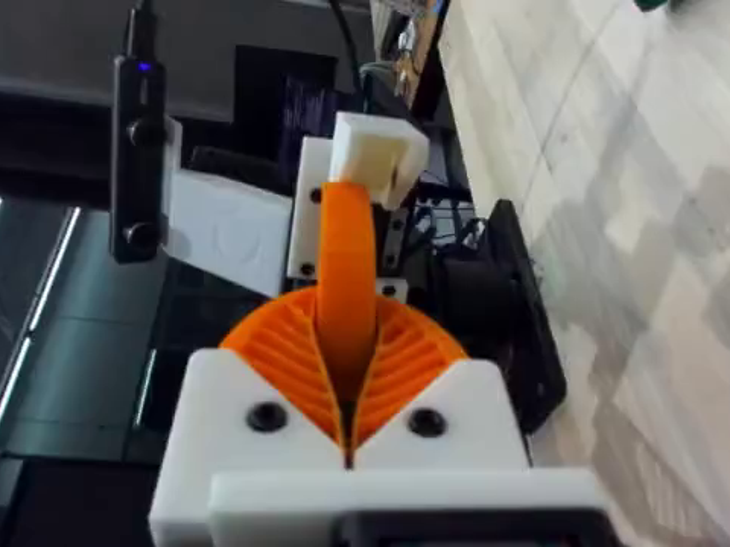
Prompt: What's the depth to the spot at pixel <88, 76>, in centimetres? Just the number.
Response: 299.6

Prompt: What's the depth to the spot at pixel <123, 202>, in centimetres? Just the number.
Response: 33.2

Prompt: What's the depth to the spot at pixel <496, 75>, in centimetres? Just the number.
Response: 57.6

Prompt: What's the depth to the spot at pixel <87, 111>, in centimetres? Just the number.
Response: 322.3

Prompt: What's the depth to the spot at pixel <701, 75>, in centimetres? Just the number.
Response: 29.0

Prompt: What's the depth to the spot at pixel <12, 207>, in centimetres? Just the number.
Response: 327.4

